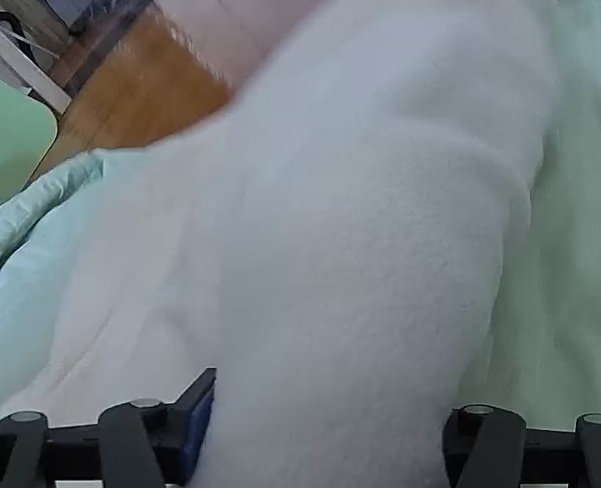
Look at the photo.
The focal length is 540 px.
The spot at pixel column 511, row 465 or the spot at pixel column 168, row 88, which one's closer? the spot at pixel column 511, row 465
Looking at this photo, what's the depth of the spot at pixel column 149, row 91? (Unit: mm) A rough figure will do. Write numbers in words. eight hundred ninety-eight millimetres
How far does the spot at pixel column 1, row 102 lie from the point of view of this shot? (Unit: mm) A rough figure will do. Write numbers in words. one thousand one millimetres
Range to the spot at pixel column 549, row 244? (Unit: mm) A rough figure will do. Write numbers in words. two hundred thirty-three millimetres
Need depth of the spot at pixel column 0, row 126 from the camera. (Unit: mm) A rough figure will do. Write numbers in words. nine hundred ninety-three millimetres
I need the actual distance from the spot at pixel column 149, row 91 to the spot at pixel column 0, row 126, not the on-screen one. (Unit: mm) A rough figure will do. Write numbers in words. three hundred sixty-nine millimetres
